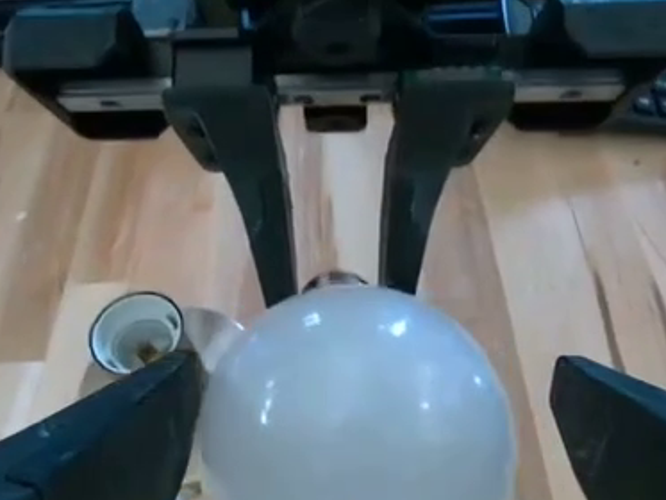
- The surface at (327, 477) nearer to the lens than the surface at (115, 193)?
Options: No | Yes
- Yes
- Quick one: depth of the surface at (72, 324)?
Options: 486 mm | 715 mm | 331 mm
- 331 mm
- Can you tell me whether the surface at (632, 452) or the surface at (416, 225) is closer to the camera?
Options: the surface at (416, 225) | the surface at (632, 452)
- the surface at (632, 452)
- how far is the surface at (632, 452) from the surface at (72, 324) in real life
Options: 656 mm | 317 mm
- 317 mm
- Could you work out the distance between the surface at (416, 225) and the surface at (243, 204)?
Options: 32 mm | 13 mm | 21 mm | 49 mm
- 49 mm
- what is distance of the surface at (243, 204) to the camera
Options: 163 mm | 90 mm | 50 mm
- 163 mm
